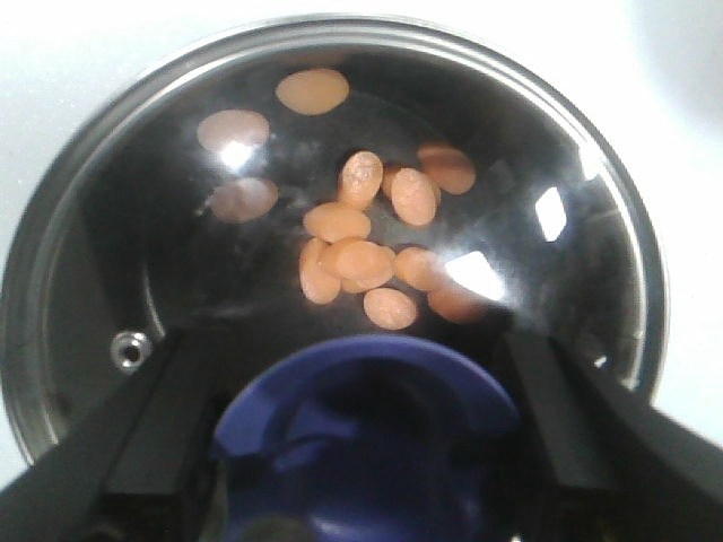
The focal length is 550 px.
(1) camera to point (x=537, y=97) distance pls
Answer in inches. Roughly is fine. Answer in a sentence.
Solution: Point (x=537, y=97) sits about 6 inches away.
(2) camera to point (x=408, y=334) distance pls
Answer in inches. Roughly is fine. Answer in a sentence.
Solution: Point (x=408, y=334) sits about 10 inches away.
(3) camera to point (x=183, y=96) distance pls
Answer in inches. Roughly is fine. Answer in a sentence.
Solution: Point (x=183, y=96) sits about 5 inches away.
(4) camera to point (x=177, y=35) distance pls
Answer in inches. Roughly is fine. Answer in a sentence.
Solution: Point (x=177, y=35) sits about 8 inches away.
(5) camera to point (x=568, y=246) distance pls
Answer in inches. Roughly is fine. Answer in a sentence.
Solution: Point (x=568, y=246) sits about 7 inches away.
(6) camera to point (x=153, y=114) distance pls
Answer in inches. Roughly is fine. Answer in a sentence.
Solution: Point (x=153, y=114) sits about 5 inches away.
